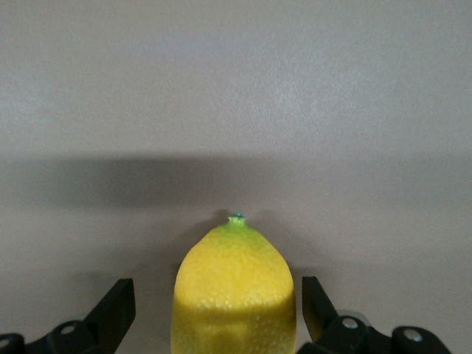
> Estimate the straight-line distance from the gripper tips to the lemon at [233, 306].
Around 49 millimeters.
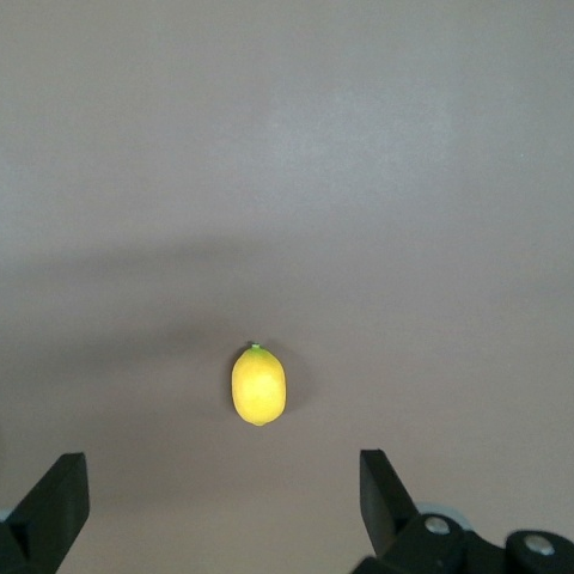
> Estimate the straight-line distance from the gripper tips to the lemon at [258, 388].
Around 337 millimeters.
